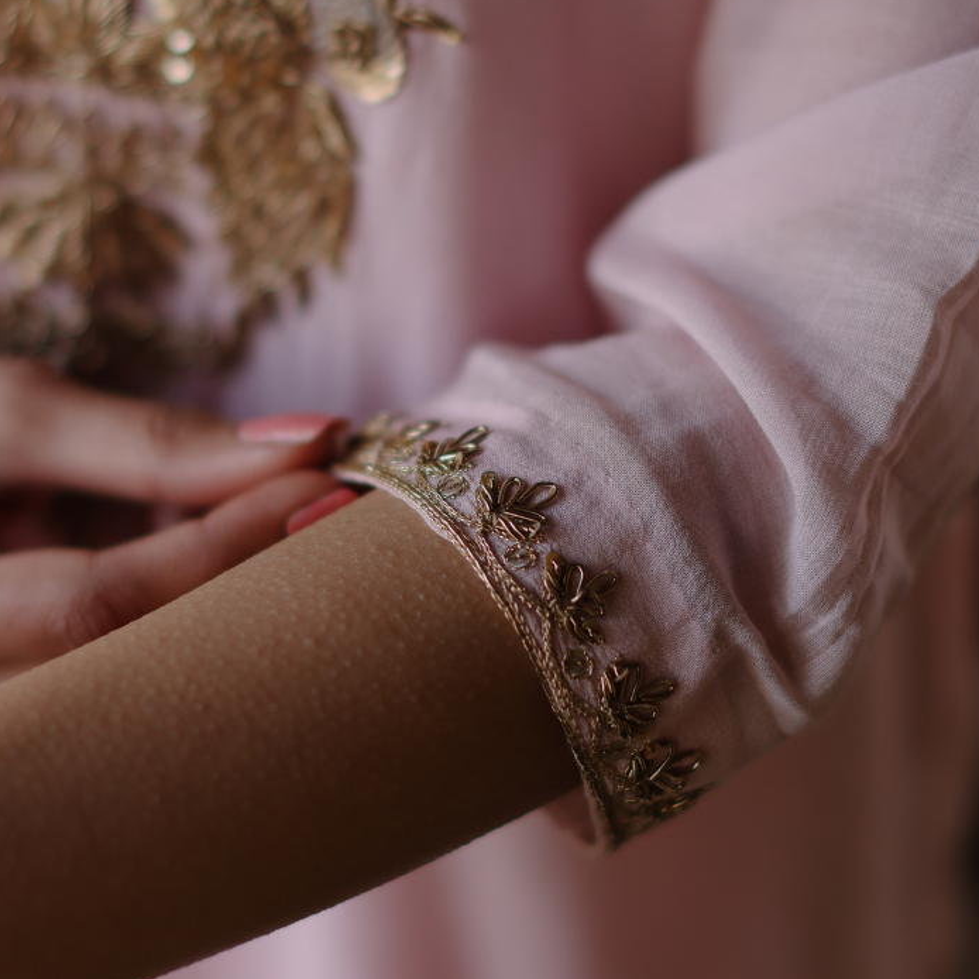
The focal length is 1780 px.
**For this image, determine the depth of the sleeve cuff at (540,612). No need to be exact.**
~40cm

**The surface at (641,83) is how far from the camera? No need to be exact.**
~51cm

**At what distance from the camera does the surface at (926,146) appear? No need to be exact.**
~42cm

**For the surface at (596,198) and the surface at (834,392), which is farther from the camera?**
the surface at (596,198)

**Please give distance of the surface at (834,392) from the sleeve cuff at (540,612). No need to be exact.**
~9cm

